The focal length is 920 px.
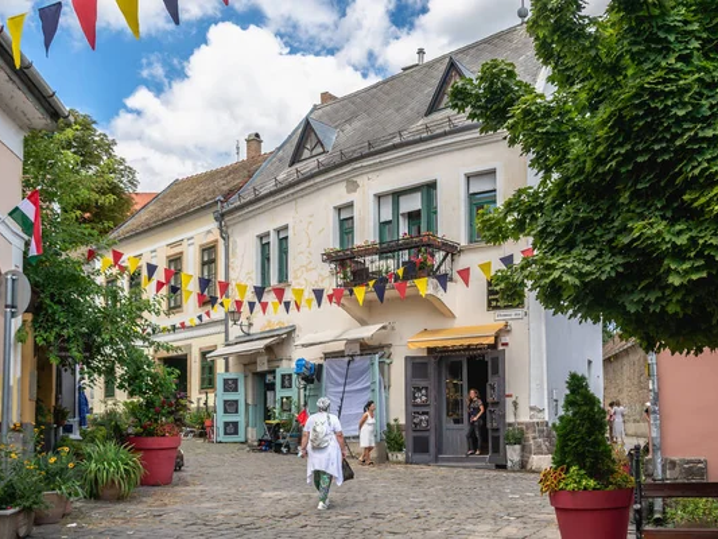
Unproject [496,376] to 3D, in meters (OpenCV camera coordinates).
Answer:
(2.97, 2.32, 19.93)

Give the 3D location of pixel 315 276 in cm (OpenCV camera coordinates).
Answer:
(-112, 19, 2394)

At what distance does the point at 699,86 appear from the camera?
265 inches

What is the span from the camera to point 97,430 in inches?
612

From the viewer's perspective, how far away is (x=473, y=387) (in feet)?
76.9

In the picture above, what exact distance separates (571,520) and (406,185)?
46.9 ft

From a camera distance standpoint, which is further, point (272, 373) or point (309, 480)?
point (272, 373)

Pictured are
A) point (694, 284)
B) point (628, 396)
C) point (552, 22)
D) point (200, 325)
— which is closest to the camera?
point (694, 284)

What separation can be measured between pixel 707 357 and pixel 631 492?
149 inches

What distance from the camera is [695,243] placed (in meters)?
6.49

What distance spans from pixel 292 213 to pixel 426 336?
648cm

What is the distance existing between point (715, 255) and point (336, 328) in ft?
57.2

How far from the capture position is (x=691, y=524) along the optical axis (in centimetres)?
1014

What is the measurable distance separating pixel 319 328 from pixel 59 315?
34.1 feet

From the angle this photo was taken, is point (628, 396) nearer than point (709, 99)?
No

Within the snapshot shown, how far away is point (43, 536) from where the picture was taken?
33.3ft

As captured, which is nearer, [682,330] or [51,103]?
[682,330]

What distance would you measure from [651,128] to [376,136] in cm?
1734

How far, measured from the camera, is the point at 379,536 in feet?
34.1

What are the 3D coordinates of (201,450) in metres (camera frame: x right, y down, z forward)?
(-4.13, 4.75, 24.27)

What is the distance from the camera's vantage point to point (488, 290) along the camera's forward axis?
2021cm

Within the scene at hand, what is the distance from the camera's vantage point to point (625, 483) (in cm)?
856

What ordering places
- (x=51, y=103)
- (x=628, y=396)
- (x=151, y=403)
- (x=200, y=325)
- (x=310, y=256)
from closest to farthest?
(x=51, y=103) → (x=151, y=403) → (x=310, y=256) → (x=200, y=325) → (x=628, y=396)
